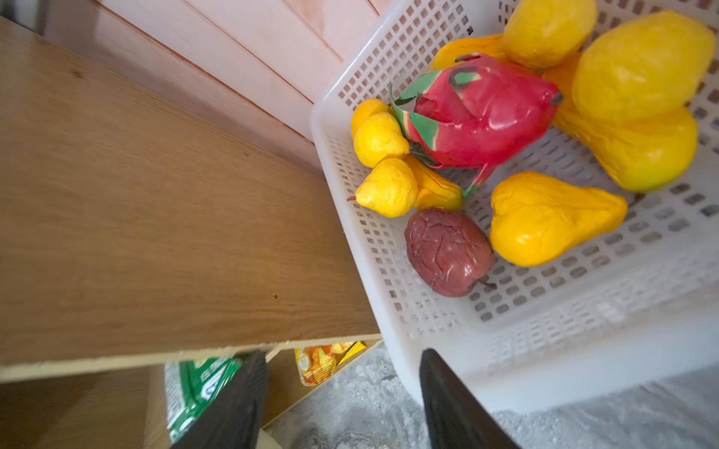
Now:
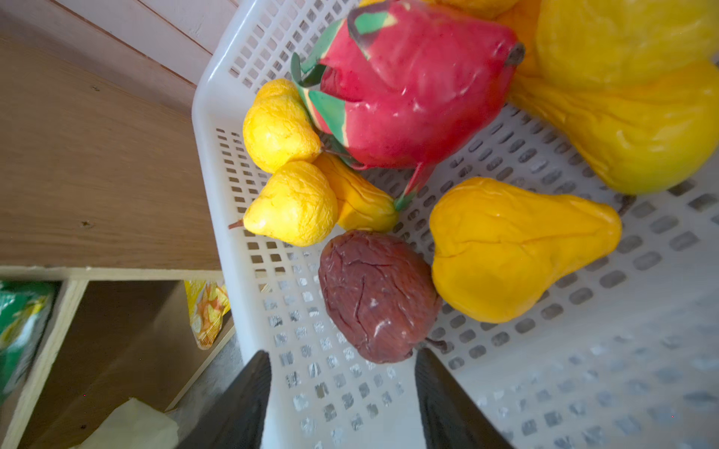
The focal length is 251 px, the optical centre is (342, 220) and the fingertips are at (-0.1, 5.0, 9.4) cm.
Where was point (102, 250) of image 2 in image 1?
[290, 322]
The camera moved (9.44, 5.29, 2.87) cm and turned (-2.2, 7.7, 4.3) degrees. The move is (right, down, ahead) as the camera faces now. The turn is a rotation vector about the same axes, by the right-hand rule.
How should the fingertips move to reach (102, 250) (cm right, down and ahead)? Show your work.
Same point in image 1: (290, 322)
Lens distortion: small
Without the rotation = (290, 322) rotated by (2.2, -7.7, -4.3) degrees = (262, 319)
Parallax in x = 262 - 102 = 160 px
Pixels from centre = 262 - 342 = -80 px
Depth = (focal length * move right - pixels from centre * move ahead) / parallax = (251 * 9.44 - (-80) * 2.87) / 160 = (2369.44 - (-229.6)) / 160 = 2599.04 / 160 = 16.2 cm
Right of the camera = (x - centre x) * depth / focal length = (102 - 342) * 16.2 / 251 = -15.5 cm
Down from the camera = (y - centre y) * depth / focal length = (250 - 220) * 16.2 / 251 = 1.9 cm
From the fingertips = (right, down, depth) - fingertips = (-15.5, 1.9, 16.2) - (-0.1, 5.0, 9.4) = (-15.4, -3.1, 6.8) cm
Between the fingers? no
